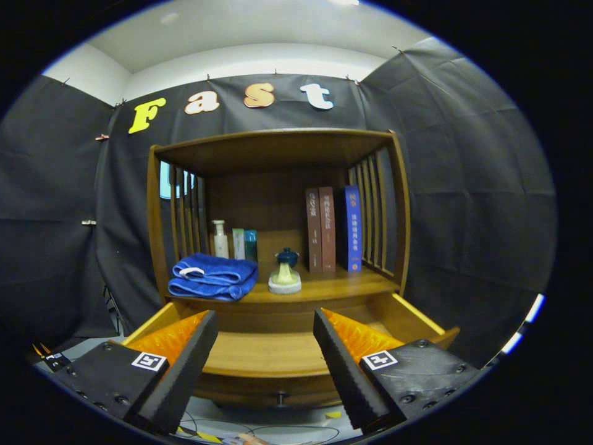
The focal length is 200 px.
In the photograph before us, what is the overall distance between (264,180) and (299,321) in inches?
21.41

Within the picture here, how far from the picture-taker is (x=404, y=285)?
38.3cm

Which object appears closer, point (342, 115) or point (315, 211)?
point (315, 211)

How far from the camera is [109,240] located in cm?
88.7

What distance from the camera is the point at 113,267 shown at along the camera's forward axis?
34.84 inches

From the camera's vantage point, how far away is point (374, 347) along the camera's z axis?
0.08 m

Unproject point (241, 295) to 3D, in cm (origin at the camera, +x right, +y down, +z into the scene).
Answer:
(-10.7, 16.7, 36.9)

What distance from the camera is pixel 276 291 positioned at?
1.337 ft

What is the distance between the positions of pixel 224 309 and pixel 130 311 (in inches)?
44.79

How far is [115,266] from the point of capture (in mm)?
900

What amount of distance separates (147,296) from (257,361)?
1172mm

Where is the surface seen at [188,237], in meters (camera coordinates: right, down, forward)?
(-0.319, 0.048, 0.541)

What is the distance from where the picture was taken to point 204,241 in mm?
640

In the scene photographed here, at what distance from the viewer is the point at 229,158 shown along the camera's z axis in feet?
1.59

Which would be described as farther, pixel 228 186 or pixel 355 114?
pixel 355 114

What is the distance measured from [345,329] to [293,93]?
1.39 m

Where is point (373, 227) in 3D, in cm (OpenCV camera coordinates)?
(23.5, 1.4, 58.5)

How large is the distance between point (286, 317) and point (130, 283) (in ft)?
3.96

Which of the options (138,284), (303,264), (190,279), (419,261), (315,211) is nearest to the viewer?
(190,279)

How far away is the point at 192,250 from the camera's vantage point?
1.785 ft

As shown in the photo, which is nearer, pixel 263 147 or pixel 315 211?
pixel 263 147

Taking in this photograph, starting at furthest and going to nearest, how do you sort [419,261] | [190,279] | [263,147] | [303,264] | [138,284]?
[138,284] > [419,261] > [303,264] > [263,147] > [190,279]

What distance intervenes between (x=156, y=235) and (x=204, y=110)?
1058mm
